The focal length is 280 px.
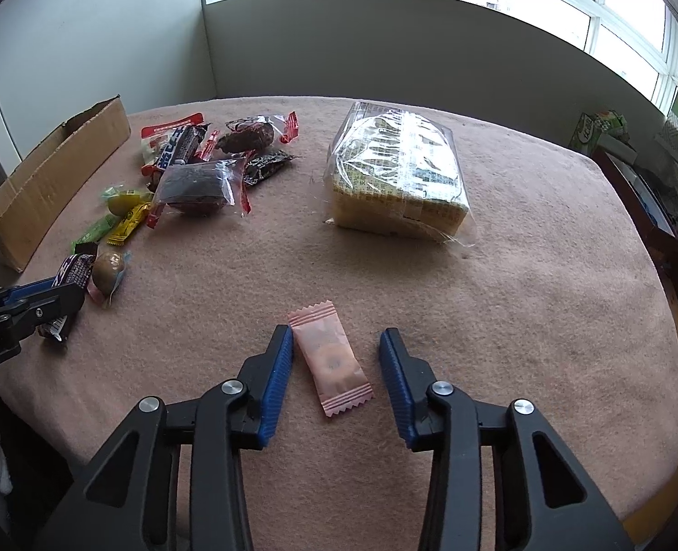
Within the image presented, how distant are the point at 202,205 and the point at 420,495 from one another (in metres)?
0.19

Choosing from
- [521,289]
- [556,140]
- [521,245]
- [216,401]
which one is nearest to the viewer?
[216,401]

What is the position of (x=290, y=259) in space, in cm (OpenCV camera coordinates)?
(-2.6, -0.9, 15.0)

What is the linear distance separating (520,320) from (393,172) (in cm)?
10.6

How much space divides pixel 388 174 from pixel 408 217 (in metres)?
0.03

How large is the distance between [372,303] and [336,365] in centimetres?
3.7

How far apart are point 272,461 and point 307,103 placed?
0.33 metres

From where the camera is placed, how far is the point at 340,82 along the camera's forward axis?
0.61 meters

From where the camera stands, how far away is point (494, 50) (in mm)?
441

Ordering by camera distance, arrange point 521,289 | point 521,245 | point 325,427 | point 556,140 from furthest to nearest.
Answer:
point 556,140 → point 521,245 → point 521,289 → point 325,427

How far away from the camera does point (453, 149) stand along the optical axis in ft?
0.56

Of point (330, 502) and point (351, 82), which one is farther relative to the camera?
point (351, 82)

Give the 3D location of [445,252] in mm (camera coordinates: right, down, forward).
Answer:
(62, -13, 155)

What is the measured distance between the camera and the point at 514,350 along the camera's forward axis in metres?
0.12

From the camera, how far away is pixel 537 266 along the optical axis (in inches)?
5.80

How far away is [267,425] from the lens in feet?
0.23

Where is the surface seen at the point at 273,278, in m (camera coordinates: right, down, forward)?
(-0.034, 0.002, 0.143)

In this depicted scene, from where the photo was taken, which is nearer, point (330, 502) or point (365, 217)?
point (330, 502)

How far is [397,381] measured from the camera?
0.284 feet

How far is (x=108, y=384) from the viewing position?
0.10 meters

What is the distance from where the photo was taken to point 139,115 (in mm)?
316

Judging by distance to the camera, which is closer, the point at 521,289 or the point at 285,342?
the point at 285,342

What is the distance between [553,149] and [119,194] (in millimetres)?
459
